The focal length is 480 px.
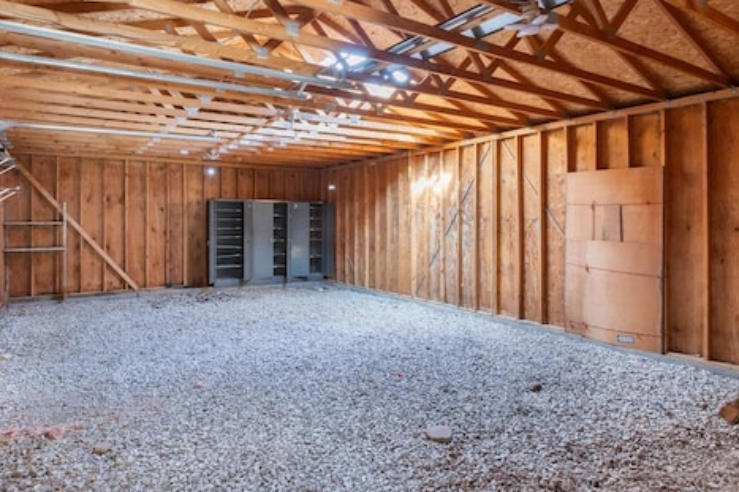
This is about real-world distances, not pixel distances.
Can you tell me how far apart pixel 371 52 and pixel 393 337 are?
3.56 m

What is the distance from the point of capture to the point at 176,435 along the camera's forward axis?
10.3 feet

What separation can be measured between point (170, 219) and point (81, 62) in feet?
21.9

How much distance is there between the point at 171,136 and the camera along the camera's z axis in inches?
284

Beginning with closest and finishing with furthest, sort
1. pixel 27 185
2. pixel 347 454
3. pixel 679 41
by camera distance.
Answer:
pixel 347 454 < pixel 679 41 < pixel 27 185

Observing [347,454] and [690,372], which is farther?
[690,372]

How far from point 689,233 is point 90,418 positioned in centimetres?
593

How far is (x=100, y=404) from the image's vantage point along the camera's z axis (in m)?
3.67

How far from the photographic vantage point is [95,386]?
13.3ft

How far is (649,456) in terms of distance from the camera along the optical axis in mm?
3059

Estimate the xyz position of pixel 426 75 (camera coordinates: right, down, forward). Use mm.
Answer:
(619, -1890, 5213)

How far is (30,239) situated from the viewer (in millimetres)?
8587

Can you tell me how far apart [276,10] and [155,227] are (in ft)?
25.1

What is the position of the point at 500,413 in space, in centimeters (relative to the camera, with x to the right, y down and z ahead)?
(97, 124, 366)

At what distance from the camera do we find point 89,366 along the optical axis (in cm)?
466

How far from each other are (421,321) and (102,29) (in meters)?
5.44

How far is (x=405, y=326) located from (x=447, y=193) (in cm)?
261

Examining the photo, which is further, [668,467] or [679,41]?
[679,41]

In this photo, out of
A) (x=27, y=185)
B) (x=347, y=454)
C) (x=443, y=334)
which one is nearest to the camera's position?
(x=347, y=454)

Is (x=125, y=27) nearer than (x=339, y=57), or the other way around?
(x=125, y=27)

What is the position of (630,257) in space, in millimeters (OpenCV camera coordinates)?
(2960, 115, 5598)

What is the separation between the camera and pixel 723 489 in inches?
106

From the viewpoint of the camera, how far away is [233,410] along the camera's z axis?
3583 mm
